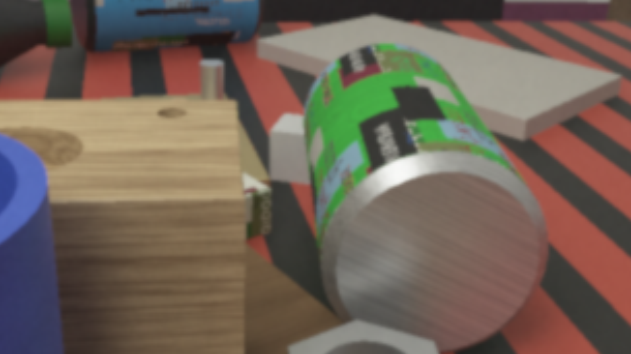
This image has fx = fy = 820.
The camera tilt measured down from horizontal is 24°.
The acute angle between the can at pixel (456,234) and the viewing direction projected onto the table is 4°.
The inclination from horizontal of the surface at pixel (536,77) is 0°.
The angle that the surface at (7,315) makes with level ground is 90°.
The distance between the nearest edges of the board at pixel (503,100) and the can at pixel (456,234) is 84 mm.
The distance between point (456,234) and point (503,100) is 228 mm.
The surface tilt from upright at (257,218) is 0°.
